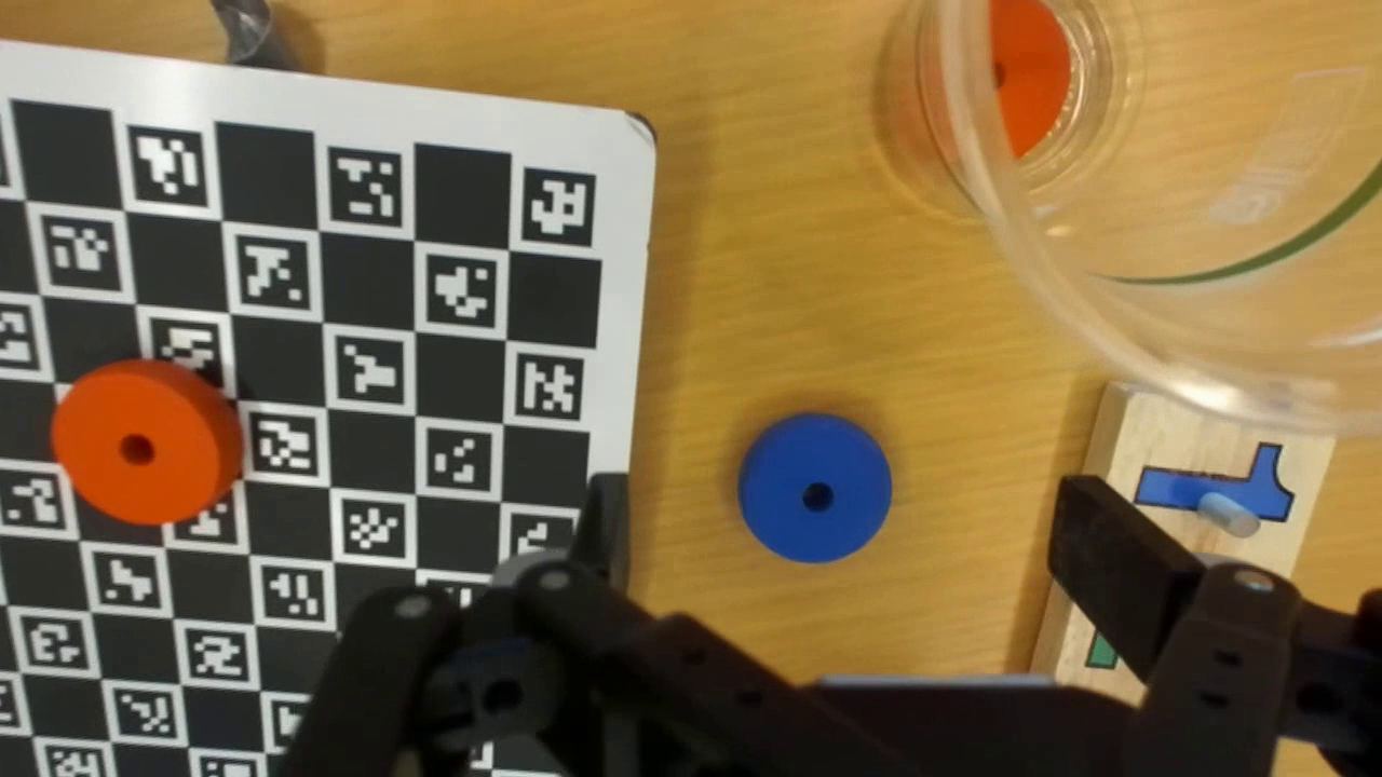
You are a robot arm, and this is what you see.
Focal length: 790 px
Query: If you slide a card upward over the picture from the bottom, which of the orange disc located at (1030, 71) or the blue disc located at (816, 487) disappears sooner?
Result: the blue disc
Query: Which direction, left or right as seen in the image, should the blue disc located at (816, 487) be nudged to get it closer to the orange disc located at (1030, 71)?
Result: right
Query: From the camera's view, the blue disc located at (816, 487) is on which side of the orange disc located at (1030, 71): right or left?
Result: left
